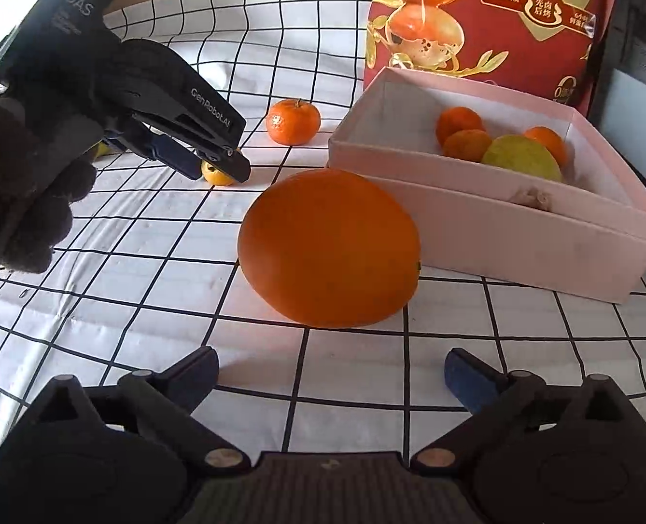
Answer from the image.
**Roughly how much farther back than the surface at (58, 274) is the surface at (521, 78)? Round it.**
It's 7 cm deeper.

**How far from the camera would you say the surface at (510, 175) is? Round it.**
It's 15 cm away.

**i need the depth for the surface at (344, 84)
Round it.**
The depth is 38 cm.

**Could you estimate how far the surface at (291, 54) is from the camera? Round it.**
Close to 37 cm.

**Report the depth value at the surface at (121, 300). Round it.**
It's roughly 18 cm from the lens.

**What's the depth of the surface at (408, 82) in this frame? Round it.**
30 cm.

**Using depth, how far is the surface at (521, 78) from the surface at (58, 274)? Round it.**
About 42 cm.

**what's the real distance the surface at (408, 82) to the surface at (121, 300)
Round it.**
About 30 cm apart.

